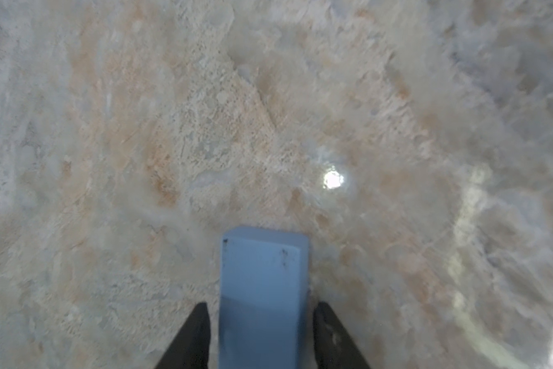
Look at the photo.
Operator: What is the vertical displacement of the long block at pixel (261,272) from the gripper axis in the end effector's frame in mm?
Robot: 16 mm up in the wrist view.
